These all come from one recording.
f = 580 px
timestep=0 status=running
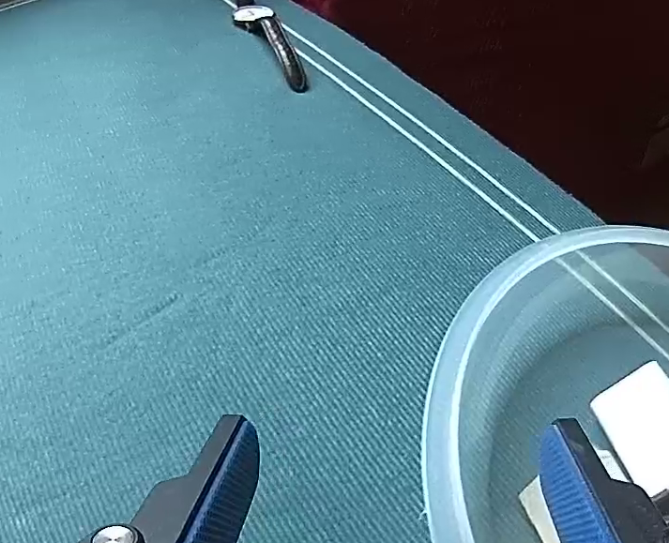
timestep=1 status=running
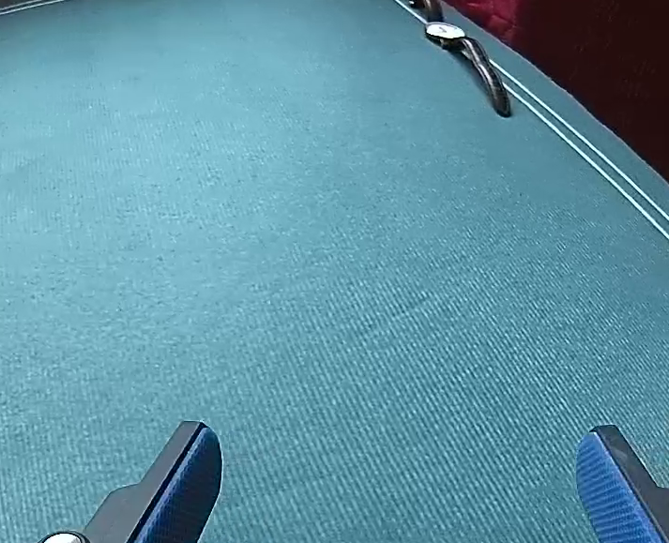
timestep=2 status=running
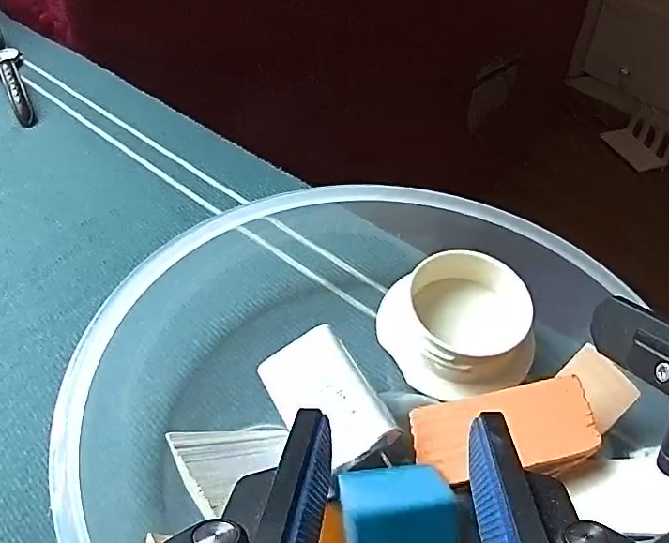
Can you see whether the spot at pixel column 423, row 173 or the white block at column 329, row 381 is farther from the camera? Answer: The spot at pixel column 423, row 173.
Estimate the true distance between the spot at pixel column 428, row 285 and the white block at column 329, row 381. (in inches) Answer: 2.5 inches.
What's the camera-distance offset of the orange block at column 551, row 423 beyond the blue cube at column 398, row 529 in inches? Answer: 1.3 inches.
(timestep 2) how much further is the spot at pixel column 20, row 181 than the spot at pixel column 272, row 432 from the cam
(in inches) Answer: 3.9 inches.
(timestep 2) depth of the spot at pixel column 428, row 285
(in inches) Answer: 8.7 inches.
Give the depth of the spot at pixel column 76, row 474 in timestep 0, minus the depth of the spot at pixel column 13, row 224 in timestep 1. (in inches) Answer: -2.7 inches.
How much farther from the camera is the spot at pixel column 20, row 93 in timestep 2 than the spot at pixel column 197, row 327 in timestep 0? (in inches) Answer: 4.4 inches.
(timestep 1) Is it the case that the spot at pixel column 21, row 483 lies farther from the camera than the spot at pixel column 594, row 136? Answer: No.
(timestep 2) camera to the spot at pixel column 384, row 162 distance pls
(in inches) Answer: 34.7 inches.
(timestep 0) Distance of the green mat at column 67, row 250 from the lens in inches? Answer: 9.1 inches.
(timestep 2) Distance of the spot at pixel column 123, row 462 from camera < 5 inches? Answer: No.
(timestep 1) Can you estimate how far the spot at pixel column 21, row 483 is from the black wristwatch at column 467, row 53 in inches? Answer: 14.0 inches.
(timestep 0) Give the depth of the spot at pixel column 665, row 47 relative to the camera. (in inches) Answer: 31.5 inches.
